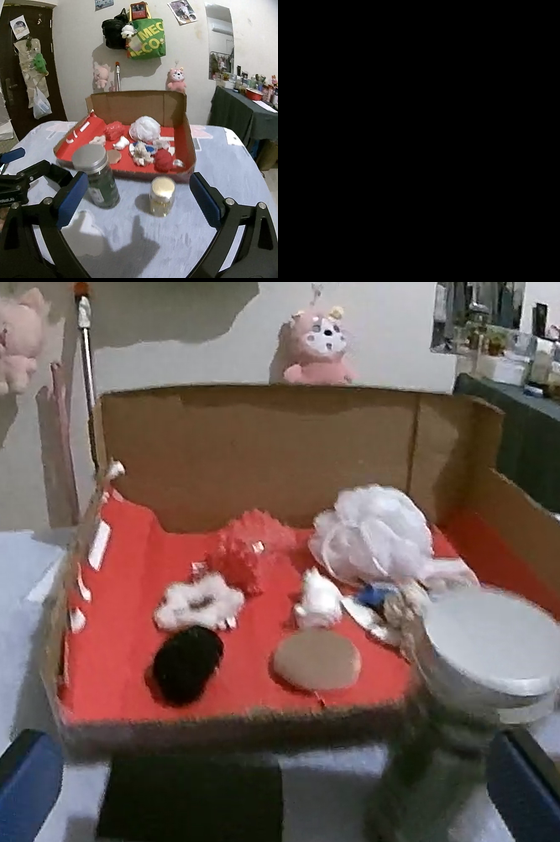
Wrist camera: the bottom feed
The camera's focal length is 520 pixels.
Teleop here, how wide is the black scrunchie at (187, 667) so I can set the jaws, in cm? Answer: 3.5
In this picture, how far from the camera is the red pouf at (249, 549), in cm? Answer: 36.2
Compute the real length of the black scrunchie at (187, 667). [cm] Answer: 5.0
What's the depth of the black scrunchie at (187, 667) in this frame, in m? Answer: 0.283
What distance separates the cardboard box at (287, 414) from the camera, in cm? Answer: 43.0
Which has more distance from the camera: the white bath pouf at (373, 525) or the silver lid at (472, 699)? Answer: white bath pouf
